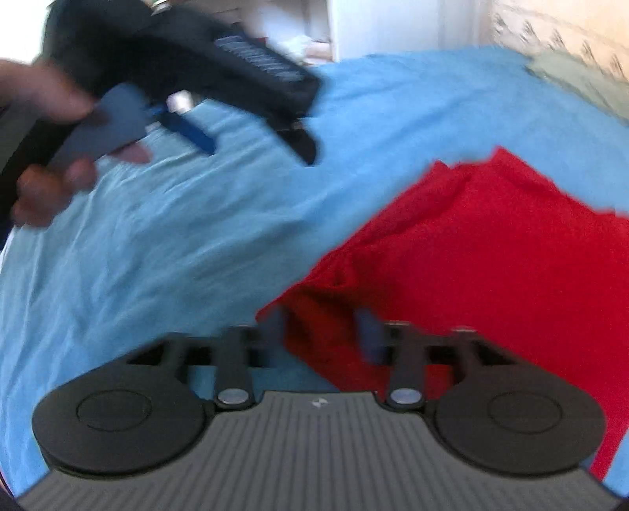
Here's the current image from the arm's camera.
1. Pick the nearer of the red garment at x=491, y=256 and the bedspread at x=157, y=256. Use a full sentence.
Of the bedspread at x=157, y=256 and the red garment at x=491, y=256, the one nearer the lens is the red garment.
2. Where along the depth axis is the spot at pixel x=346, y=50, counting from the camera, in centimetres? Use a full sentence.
The spot at pixel x=346, y=50 appears at a camera distance of 74 centimetres.
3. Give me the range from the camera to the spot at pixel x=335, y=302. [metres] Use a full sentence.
Along the camera's viewing axis, the spot at pixel x=335, y=302 is 0.14 metres out.
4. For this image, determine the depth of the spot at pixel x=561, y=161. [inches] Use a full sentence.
Along the camera's viewing axis, the spot at pixel x=561, y=161 is 9 inches out.
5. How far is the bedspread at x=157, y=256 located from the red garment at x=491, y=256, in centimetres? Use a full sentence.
The estimated distance from the red garment at x=491, y=256 to the bedspread at x=157, y=256 is 22 centimetres.
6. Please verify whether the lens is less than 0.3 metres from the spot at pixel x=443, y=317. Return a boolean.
True
